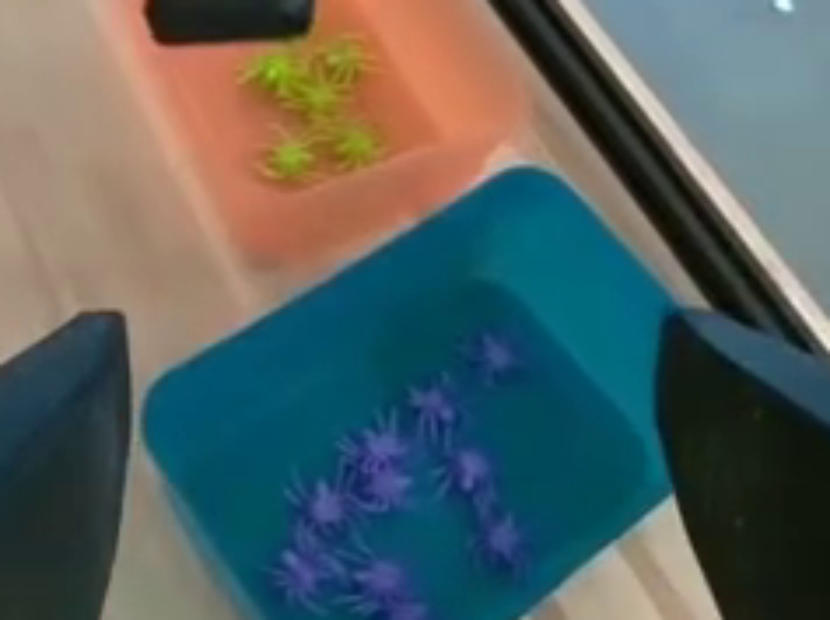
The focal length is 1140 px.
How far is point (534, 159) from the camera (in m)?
0.52
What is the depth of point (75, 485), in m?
0.09
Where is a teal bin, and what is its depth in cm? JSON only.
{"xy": [541, 373], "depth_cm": 45.5}
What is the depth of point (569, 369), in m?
0.46
